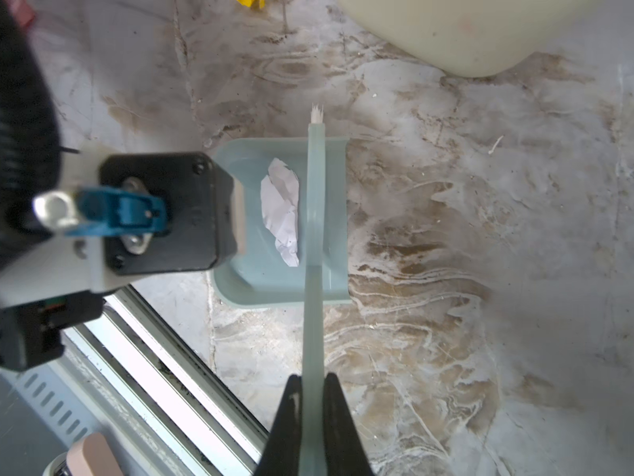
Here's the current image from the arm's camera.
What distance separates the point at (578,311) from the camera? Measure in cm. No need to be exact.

about 23 cm

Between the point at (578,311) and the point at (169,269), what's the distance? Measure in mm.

about 312 mm

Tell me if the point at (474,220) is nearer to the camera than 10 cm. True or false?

false

